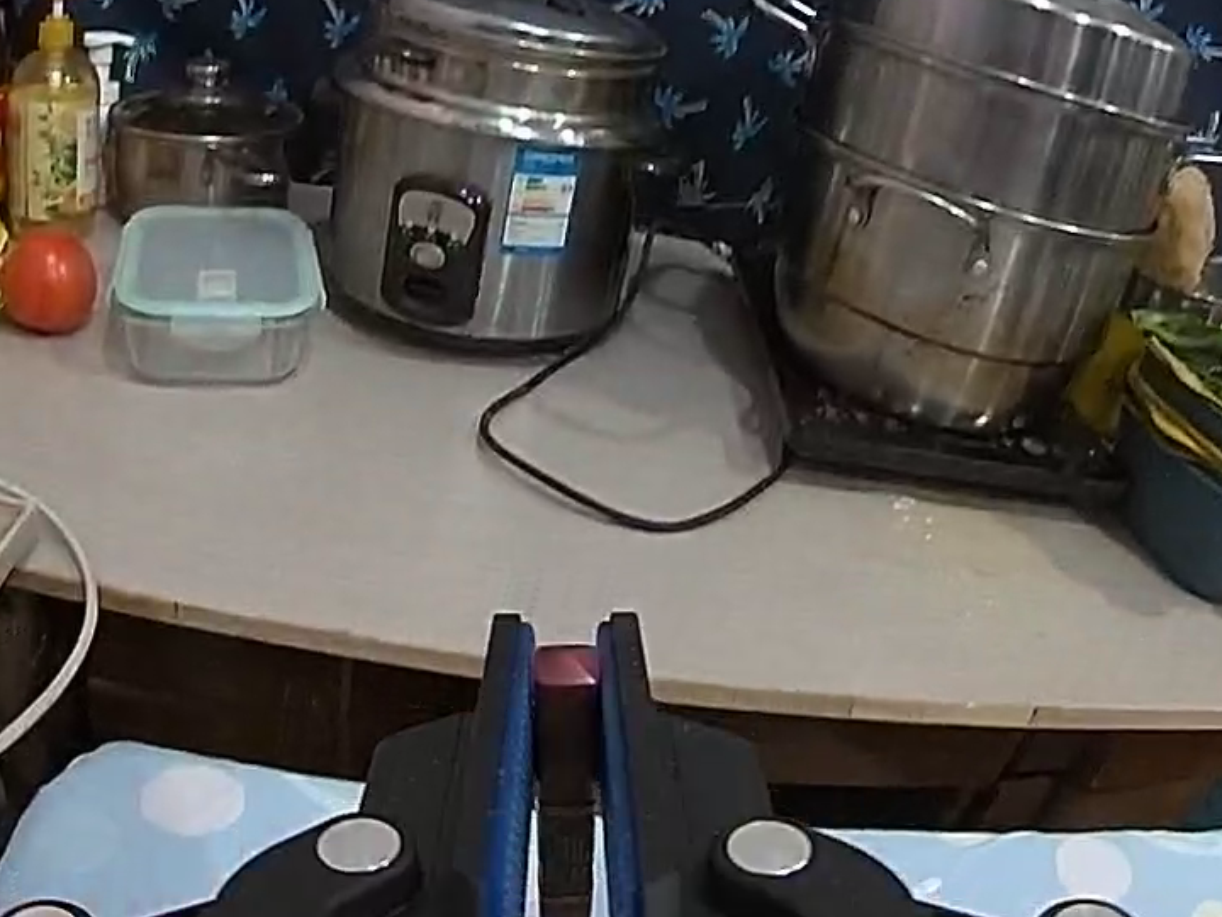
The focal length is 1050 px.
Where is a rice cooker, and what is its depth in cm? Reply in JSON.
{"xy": [499, 160], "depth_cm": 71.1}
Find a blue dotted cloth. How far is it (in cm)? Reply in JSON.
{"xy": [133, 836], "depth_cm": 40.9}
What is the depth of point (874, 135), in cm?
67.3
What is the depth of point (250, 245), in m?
0.74
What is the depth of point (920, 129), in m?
0.65
